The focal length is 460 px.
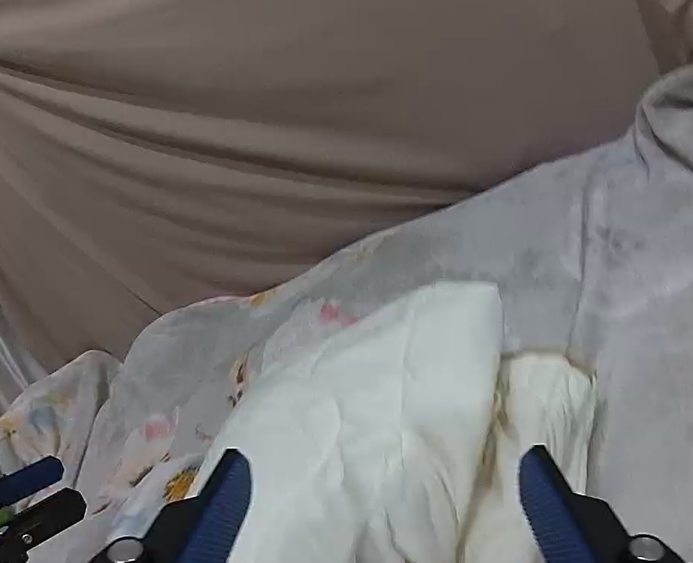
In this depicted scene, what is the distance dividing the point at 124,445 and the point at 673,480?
2.545 feet

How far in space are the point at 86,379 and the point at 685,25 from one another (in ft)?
4.059

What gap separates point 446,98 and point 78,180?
24.64 inches

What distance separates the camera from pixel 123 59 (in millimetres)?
565

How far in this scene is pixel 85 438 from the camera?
784mm

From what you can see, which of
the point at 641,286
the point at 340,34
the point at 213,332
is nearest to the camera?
the point at 641,286

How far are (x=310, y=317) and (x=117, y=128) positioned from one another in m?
0.432

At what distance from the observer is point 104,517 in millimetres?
540

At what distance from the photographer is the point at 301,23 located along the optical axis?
52.4 cm

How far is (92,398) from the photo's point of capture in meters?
0.883

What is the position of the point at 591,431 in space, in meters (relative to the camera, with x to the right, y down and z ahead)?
(0.159, 0.095, 0.261)

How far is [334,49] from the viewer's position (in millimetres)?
543

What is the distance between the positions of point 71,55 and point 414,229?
23.64 inches

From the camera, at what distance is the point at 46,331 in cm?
97.3

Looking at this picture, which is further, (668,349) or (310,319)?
(310,319)

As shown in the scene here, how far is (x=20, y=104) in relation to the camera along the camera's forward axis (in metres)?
0.645

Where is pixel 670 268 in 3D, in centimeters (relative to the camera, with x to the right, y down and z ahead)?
(27.3, -1.9, 32.6)

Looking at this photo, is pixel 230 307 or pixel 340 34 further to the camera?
pixel 230 307

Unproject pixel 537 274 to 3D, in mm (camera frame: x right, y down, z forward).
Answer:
(182, -10, 422)

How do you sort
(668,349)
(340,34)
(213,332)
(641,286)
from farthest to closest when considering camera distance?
(213,332) > (340,34) > (641,286) > (668,349)

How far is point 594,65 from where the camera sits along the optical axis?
0.499m

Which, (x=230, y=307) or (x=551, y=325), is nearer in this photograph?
(x=551, y=325)

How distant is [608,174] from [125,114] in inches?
25.96
